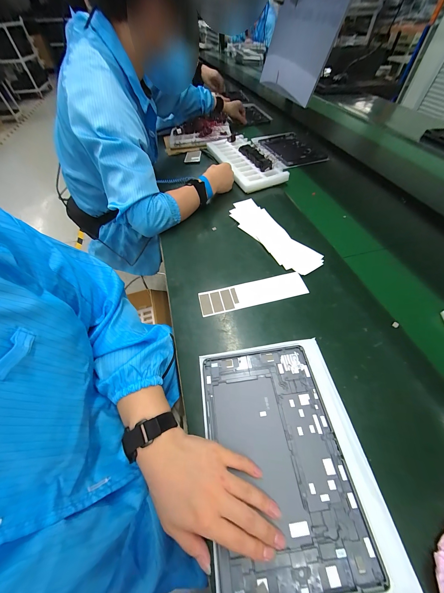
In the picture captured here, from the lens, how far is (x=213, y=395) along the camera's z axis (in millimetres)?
326

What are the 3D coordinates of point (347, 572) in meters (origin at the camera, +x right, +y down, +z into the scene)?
(0.129, 0.282, 0.220)

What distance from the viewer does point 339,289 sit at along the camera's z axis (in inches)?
16.92

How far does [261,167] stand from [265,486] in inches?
30.52

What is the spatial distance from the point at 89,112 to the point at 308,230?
1.799 ft

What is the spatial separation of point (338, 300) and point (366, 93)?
1.838m

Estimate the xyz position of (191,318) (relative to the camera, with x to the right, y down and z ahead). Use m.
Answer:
(-0.058, 0.042, 0.410)

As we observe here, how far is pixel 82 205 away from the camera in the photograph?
0.731m

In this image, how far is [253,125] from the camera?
1.066 meters

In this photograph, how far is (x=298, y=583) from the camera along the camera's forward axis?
219 mm

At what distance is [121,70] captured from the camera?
0.502 m

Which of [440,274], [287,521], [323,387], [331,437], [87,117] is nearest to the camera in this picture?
[287,521]

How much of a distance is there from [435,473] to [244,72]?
2.820 metres

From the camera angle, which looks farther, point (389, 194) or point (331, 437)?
point (389, 194)

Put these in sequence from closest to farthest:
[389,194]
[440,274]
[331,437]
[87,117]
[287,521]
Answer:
1. [287,521]
2. [331,437]
3. [87,117]
4. [440,274]
5. [389,194]

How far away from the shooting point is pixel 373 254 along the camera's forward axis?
1.659 ft

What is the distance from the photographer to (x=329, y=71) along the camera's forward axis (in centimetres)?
155.4

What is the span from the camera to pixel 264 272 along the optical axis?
1.527 ft

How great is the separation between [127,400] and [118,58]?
723mm

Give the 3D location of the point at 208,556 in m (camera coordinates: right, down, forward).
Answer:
(-0.015, 0.277, 0.229)

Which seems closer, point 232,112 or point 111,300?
point 111,300

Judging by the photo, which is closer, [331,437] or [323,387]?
[331,437]

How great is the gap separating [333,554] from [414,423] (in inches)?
7.50
